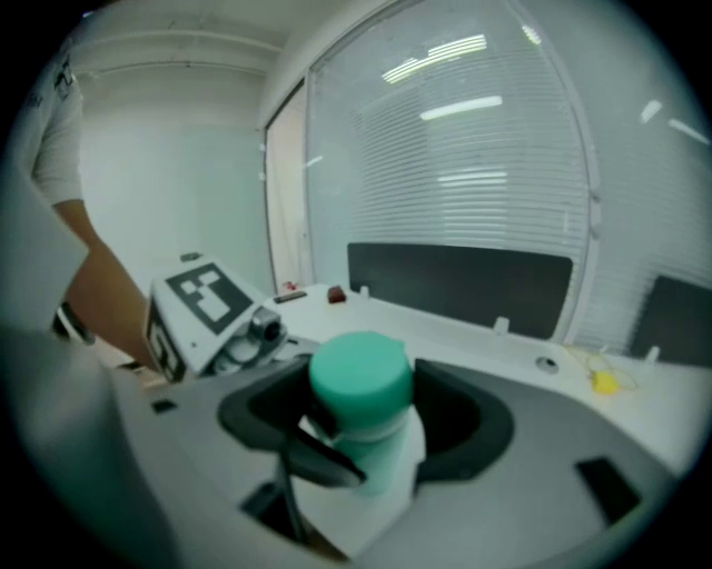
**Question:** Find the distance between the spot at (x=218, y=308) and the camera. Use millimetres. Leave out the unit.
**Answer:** 92

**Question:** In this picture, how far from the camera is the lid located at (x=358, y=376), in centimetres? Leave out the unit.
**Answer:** 7.3

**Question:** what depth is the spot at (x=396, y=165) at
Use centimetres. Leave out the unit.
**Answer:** 54.3

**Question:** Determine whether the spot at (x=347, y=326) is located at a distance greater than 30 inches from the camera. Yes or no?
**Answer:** no

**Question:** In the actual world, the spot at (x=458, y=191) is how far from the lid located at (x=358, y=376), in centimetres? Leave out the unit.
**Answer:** 56.6

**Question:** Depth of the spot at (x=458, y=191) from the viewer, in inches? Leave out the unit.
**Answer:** 17.0

